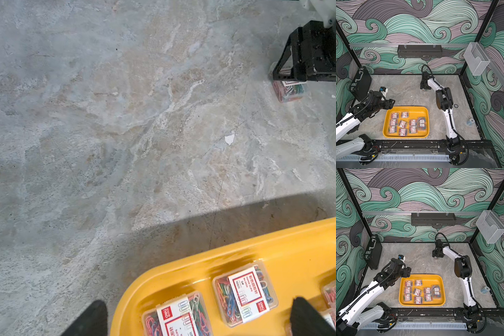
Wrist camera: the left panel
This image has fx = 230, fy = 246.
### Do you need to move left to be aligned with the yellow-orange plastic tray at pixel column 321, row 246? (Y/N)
N

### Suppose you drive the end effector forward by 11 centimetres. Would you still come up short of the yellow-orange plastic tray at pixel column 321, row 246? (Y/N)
Y

